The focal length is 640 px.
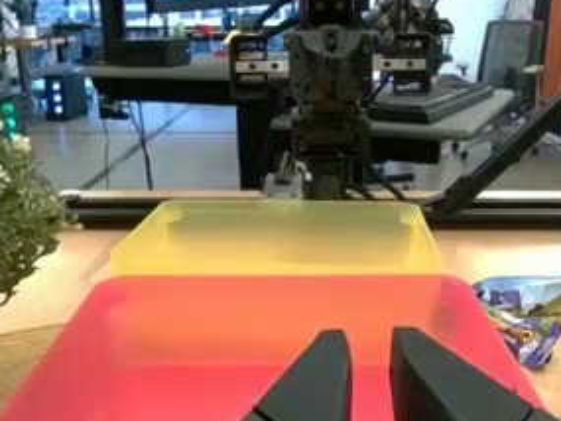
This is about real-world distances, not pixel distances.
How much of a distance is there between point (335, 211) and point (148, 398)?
295mm

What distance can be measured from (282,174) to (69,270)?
33.2 centimetres

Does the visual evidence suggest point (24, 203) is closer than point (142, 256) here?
Yes

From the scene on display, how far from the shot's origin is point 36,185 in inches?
14.50

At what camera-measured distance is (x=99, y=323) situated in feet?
1.397

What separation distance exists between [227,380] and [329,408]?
38.9 centimetres

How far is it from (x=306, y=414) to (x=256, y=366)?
40.3 centimetres

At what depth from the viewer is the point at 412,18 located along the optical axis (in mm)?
589

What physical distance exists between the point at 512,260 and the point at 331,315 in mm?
299

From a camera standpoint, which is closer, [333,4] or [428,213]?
[333,4]

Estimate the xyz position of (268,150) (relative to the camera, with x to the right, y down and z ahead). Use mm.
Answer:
(-19, -104, 1127)

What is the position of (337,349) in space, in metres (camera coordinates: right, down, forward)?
(0.009, 0.021, 0.095)

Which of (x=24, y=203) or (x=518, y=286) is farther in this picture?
(x=518, y=286)

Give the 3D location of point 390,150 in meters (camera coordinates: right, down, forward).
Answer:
(0.189, -0.101, 1.089)

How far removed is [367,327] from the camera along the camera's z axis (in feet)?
1.499

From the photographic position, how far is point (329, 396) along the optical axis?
77 mm

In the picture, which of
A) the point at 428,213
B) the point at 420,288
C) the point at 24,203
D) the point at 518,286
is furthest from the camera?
the point at 428,213

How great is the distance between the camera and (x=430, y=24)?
0.594m

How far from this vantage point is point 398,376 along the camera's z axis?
0.309 ft

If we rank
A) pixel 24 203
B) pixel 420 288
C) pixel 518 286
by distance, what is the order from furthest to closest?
pixel 518 286 → pixel 420 288 → pixel 24 203

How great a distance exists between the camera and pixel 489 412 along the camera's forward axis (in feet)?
0.233

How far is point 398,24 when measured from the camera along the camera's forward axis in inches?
24.21

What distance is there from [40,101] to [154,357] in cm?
464.2
